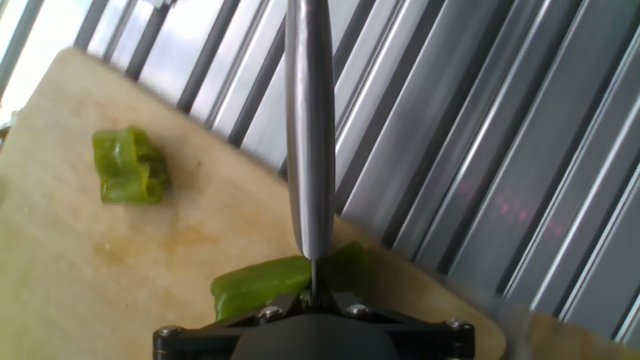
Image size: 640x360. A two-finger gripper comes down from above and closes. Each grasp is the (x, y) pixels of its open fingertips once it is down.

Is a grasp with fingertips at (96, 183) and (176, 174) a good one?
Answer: Yes

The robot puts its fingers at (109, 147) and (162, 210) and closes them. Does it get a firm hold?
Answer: No

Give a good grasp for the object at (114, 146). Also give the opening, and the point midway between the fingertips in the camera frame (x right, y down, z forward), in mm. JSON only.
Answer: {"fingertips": [[92, 172], [177, 161]], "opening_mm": 53, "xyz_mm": [-114, -6, 275]}

